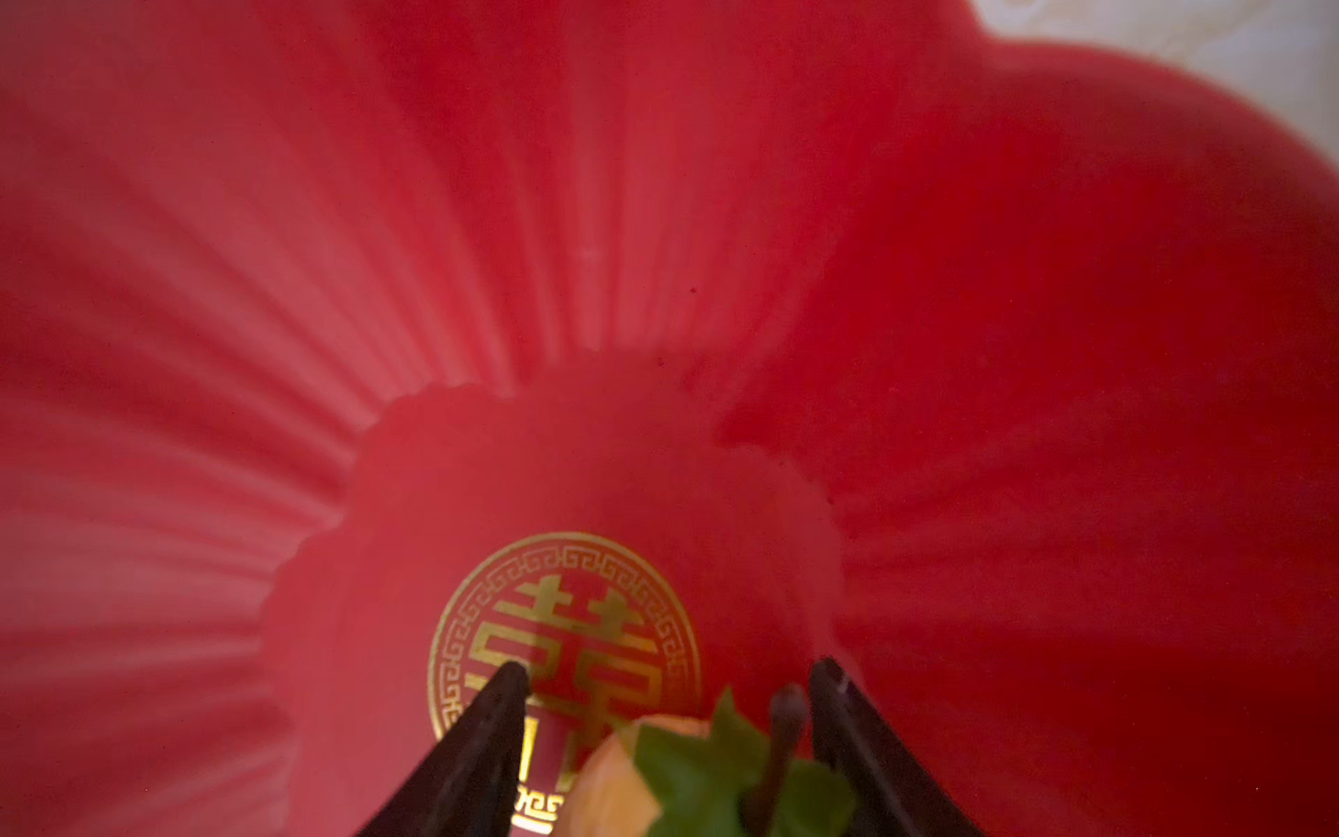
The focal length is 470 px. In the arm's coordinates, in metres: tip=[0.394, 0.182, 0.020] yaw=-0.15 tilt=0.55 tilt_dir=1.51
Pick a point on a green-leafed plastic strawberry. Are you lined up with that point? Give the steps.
Green-leafed plastic strawberry: pixel (611, 786)
Spot straight below the gripper: (660, 687)
Error right in the image ≈ -0.006 m
Error up in the image ≈ -0.003 m
Image right, in the arm's axes = (cos(yaw), sin(yaw)) = (cos(-0.15), sin(-0.15)) = (0.989, -0.149)
Image up, in the arm's axes = (-sin(yaw), cos(yaw)) = (0.149, 0.989)
Move = error right × image right + error up × image up = -0.006 × (0.989, -0.149) + (-0.003) × (0.149, 0.989) = (-0.006, -0.002) m
New position = tip + move = (0.394, 0.182) + (-0.006, -0.002) = (0.388, 0.180) m
Distance to move = √((-0.006)² + (-0.002)²) = 0.006 m
Lined up (within 0.02 m)? 0.006 < 0.02, so yes
